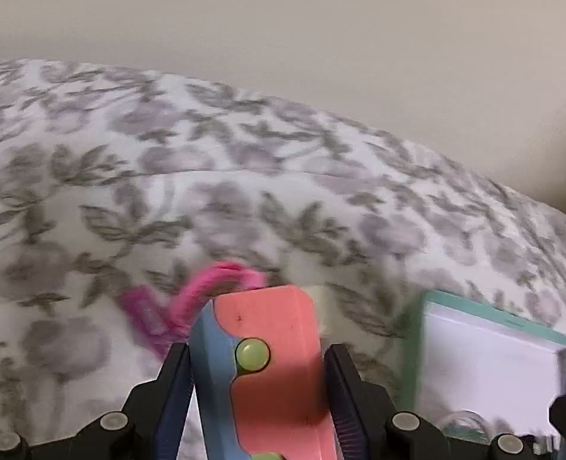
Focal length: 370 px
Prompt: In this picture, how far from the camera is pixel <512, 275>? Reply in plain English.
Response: From where the picture was taken, pixel <512, 275> is about 34.8 cm away.

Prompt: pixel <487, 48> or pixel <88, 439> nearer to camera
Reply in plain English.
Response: Pixel <487, 48> and pixel <88, 439> differ in depth, and the closer of them is pixel <88, 439>.

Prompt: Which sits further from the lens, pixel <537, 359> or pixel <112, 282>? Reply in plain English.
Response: Measured from the camera, the farther of pixel <112, 282> and pixel <537, 359> is pixel <537, 359>.

